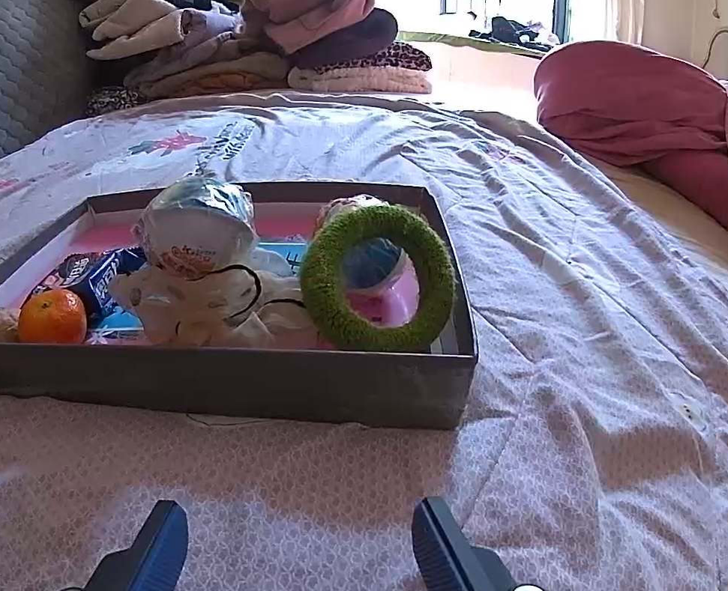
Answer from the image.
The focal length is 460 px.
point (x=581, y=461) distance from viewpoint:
16.5 centimeters
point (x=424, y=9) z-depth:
264.4 centimeters
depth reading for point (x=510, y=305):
27.4 centimeters
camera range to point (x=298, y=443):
17.1 centimeters
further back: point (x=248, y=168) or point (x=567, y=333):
point (x=248, y=168)
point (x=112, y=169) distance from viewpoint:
50.7 centimeters
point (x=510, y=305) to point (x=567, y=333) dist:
4.0 centimeters
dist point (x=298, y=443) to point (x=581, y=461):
11.7 centimeters
